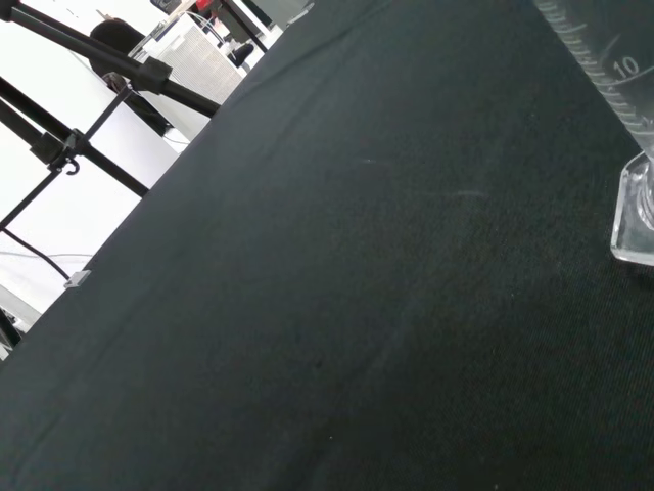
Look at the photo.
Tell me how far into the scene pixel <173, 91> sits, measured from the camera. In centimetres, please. 74.7 centimetres
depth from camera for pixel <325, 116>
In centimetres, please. 42.1 centimetres
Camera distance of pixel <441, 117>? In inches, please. 11.6 inches
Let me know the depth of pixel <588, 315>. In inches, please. 6.1 inches
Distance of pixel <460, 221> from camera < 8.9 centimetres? no
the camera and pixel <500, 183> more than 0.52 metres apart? no
